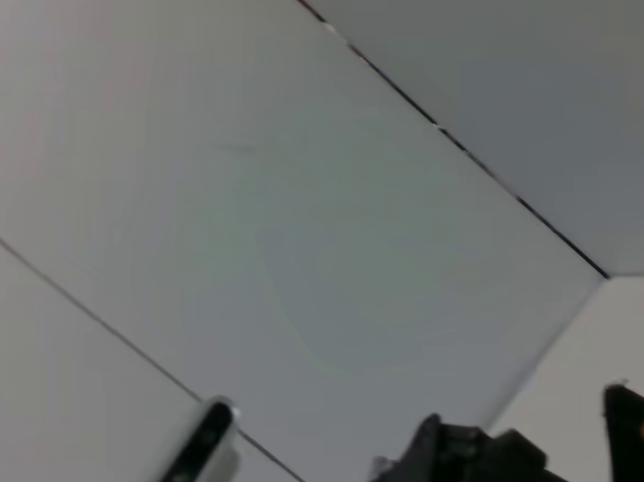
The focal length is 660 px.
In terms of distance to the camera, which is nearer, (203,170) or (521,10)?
(521,10)

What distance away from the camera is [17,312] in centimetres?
70.4

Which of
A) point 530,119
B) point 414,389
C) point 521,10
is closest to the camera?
point 521,10

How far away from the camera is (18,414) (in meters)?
0.701

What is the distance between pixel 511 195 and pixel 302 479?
41.1 centimetres

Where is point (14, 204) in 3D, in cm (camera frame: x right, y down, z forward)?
(-32.0, -3.8, 70.6)

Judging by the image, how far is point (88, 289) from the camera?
2.350ft

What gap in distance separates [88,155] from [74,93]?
0.067 meters

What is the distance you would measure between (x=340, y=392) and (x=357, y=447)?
0.214ft

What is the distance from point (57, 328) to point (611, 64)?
1.924ft

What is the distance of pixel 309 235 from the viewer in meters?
0.761

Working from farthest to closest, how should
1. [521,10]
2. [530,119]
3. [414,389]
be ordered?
1. [414,389]
2. [530,119]
3. [521,10]

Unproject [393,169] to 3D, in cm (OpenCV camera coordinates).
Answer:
(8.5, -8.4, 78.1)

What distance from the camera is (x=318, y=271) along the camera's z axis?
761mm

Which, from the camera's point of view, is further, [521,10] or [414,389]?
[414,389]

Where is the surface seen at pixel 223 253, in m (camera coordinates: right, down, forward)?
(-0.110, 0.013, 0.743)

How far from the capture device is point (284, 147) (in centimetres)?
75.8

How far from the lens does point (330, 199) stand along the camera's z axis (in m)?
0.766

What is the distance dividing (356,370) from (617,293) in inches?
12.26

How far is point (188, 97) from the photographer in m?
0.741

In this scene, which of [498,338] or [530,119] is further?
[498,338]

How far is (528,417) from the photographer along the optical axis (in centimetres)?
73.0

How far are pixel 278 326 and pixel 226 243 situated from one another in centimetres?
11.0
